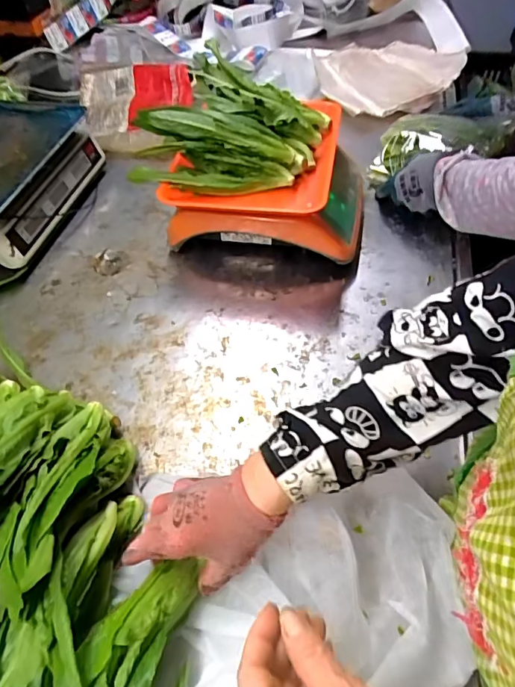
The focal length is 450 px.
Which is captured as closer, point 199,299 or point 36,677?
point 36,677

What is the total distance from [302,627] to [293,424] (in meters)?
0.150

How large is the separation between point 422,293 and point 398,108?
483mm

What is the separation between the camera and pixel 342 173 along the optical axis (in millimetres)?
744

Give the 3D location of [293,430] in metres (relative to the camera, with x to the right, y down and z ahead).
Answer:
(0.031, 0.074, 0.383)

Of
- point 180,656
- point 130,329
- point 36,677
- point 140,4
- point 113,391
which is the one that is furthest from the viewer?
point 140,4

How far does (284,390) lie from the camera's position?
565 mm

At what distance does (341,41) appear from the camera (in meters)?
1.089

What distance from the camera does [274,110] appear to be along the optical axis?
2.040ft

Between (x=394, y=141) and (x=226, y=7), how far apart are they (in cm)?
68.7

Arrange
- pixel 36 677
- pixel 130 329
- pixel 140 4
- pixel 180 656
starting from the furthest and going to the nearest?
pixel 140 4 > pixel 130 329 > pixel 180 656 > pixel 36 677

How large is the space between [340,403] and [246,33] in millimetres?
1017

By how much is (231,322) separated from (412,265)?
29.2 centimetres

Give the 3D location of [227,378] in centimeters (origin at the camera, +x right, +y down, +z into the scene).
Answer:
(-3.9, 4.6, 57.7)

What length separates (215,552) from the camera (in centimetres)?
38.0

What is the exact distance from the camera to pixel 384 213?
0.747 meters

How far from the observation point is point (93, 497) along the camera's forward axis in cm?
42.9

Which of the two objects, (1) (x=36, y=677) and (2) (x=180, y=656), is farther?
(2) (x=180, y=656)

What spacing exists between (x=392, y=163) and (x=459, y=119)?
0.135m

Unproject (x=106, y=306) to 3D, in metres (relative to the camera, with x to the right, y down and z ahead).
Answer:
(-0.222, -0.054, 0.659)

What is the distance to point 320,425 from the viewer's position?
369 millimetres

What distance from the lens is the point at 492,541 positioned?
236 millimetres

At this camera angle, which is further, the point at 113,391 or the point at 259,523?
the point at 113,391
